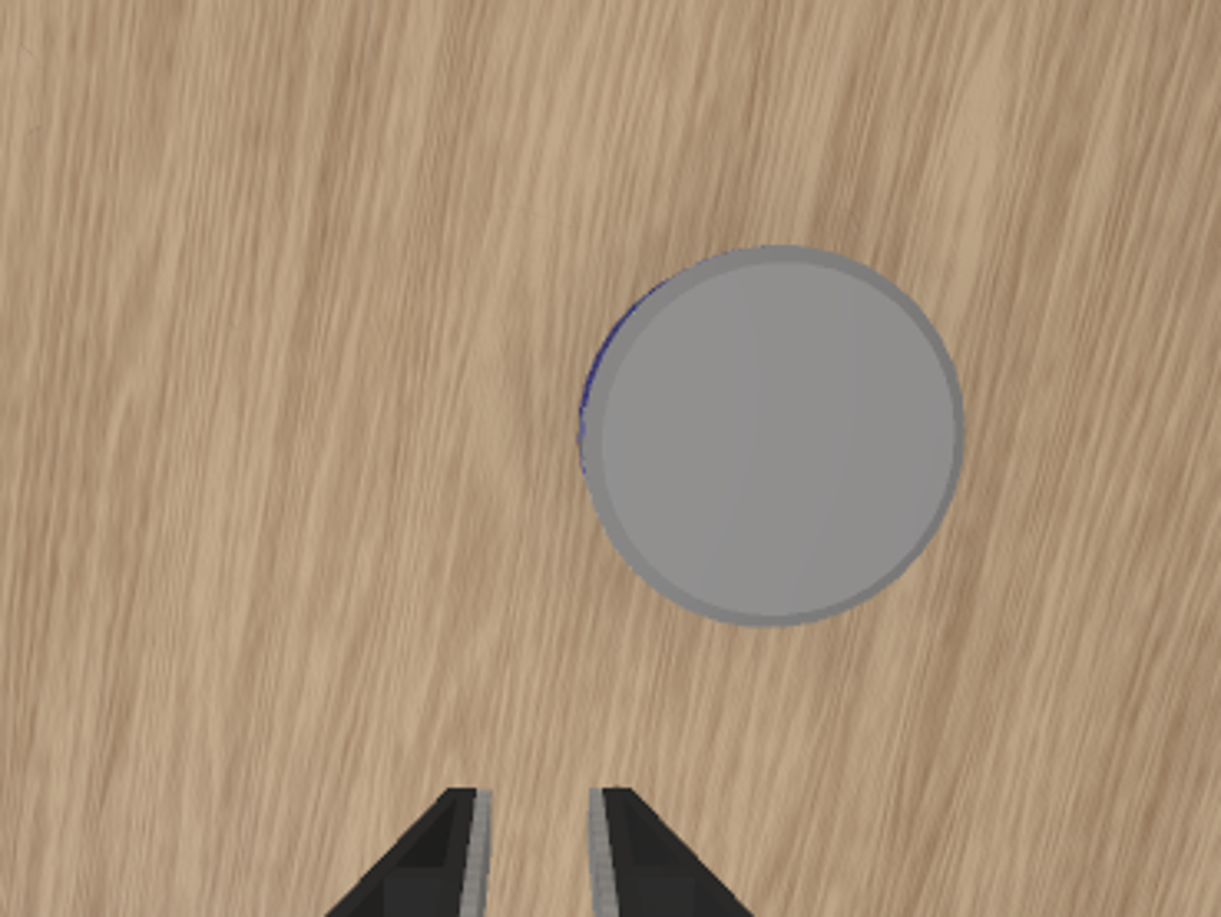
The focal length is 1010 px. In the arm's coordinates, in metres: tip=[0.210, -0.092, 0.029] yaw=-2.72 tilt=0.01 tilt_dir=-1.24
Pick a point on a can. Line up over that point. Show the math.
Can: at (772, 435)
Going straight down, the gripper lands at: (539, 617)
Error right in the image ≈ 0.051 m
Error up in the image ≈ 0.050 m
Image right, in the arm's axes = (cos(yaw), sin(yaw)) = (cos(-2.72), sin(-2.72)) = (-0.912, -0.409)
Image up, in the arm's axes = (-sin(yaw), cos(yaw)) = (0.409, -0.912)
Move = error right · image right + error up · image up = 0.051 · (-0.912, -0.409) + 0.050 · (0.409, -0.912) = (-0.026, -0.066) m
New position = tip + move = (0.210, -0.092) + (-0.026, -0.066) = (0.184, -0.158) m
Length of the move = √((-0.026)² + (-0.066)²) = 0.071 m
Lined up already (within 0.02 m)? 0.071 ≥ 0.02, so no
